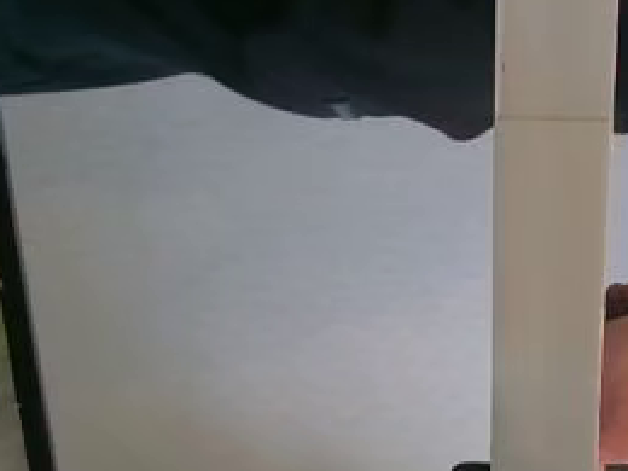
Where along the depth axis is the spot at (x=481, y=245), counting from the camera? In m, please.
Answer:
1.32
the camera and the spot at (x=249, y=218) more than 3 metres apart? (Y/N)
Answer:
N
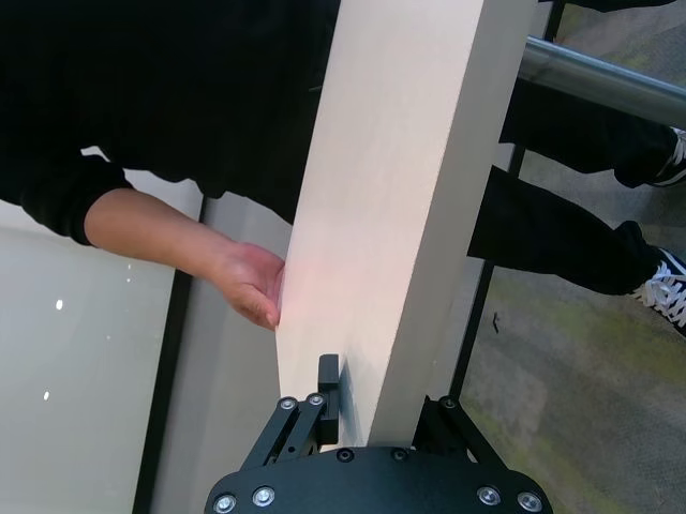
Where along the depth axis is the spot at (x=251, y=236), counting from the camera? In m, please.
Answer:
1.32
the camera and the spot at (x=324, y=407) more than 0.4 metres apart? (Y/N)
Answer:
N
